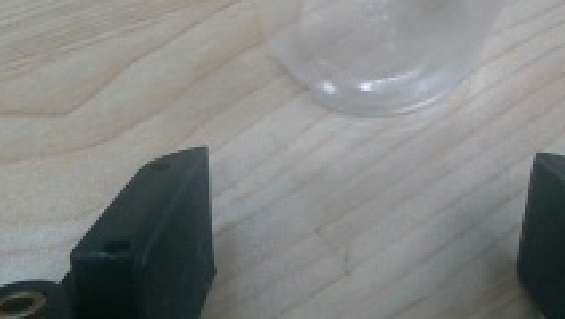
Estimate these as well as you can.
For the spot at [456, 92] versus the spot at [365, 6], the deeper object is the spot at [456, 92].
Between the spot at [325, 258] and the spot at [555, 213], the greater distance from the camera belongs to the spot at [325, 258].
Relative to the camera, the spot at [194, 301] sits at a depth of 8.5 cm.
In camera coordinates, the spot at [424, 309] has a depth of 10.3 cm.
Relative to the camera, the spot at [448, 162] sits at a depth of 11.8 cm.
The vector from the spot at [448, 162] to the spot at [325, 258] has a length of 3.3 cm.
